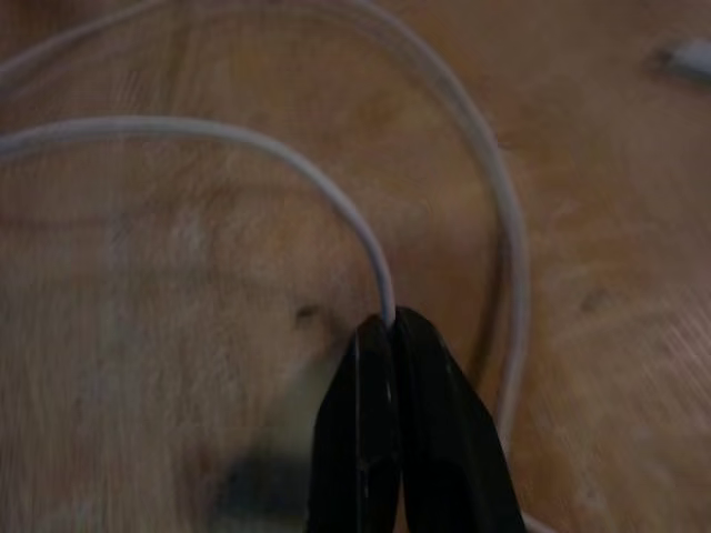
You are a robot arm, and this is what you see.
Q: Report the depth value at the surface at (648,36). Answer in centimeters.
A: Approximately 12.6 cm
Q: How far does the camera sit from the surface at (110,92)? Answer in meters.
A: Approximately 0.142 m
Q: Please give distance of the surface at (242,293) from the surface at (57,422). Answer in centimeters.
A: Approximately 5.8 cm
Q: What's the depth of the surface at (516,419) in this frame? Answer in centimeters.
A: Approximately 10.0 cm
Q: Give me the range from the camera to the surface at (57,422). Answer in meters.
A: Approximately 0.116 m
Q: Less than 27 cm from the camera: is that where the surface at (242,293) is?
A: Yes
